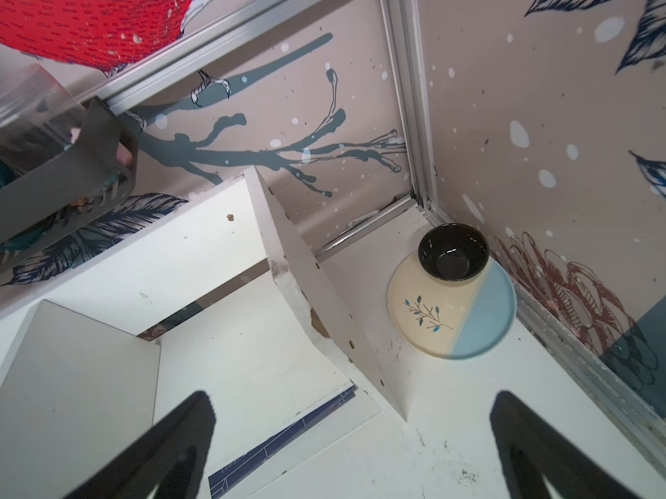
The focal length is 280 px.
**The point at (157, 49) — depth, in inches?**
approximately 14.8 in

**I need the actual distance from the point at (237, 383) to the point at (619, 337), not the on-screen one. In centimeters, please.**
approximately 48.1 cm

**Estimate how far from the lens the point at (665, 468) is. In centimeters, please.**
approximately 30.6 cm

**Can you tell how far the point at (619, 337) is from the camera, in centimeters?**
approximately 35.2 cm

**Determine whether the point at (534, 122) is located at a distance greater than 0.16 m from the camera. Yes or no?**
yes

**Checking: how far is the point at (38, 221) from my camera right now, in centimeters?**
approximately 29.1 cm

